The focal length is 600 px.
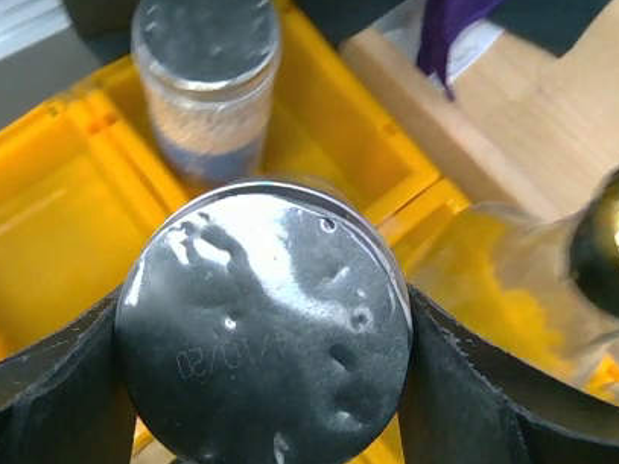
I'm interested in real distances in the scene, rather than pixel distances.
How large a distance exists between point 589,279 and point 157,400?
86mm

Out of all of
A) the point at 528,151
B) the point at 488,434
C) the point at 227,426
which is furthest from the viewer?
the point at 528,151

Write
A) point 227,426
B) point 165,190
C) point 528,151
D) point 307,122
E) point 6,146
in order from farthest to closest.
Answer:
point 528,151
point 307,122
point 6,146
point 165,190
point 227,426

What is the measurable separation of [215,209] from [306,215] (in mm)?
17

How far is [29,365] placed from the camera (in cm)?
9.0

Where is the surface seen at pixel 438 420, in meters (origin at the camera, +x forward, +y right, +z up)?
(0.104, 0.022, -0.032)

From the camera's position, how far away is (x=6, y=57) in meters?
0.377

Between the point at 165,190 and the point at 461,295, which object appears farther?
the point at 165,190

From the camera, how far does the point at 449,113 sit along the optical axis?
1.128ft

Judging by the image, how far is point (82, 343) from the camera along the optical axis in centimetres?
10.0

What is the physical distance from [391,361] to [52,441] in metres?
0.058

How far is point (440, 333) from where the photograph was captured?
109mm

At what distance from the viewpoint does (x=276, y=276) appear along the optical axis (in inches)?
4.23

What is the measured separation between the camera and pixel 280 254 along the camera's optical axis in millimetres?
107

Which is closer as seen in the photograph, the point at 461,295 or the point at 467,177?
the point at 461,295

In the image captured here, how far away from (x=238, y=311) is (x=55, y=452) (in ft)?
0.125

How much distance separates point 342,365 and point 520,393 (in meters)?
0.034

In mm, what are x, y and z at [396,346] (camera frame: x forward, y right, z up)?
(109, 16, -20)

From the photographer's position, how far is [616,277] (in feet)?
0.349

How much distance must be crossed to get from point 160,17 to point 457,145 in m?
0.187

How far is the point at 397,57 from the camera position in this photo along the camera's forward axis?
0.350 metres

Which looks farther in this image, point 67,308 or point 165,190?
point 67,308

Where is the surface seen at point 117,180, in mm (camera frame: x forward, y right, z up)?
(282, -92, 25)
